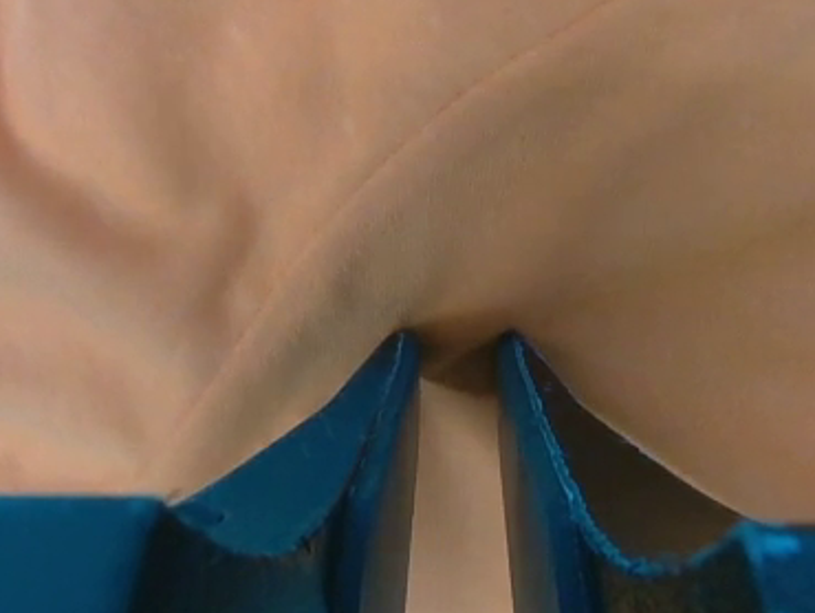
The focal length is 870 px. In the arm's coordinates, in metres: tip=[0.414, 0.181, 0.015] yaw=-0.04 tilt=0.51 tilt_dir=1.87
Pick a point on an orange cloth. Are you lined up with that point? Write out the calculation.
Orange cloth: pixel (697, 49)
Spot straight below the gripper: (454, 353)
Offset right in the picture ~ 0.035 m
Offset up in the picture ~ 0.053 m
Picture right, in the arm's axes = (cos(yaw), sin(yaw)) = (cos(-0.04), sin(-0.04)) = (0.999, -0.040)
Picture up, in the arm's axes = (-sin(yaw), cos(yaw)) = (0.040, 0.999)
Move = offset right * picture right + offset up * picture up = 0.035 * (0.999, -0.040) + 0.053 * (0.040, 0.999) = (0.037, 0.052) m
New position = tip + move = (0.414, 0.181) + (0.037, 0.052) = (0.451, 0.233) m
Length of the move = sqrt(0.037**2 + 0.052**2) = 0.064 m
Lined up (within 0.02 m)? 0.064 >= 0.02, so no
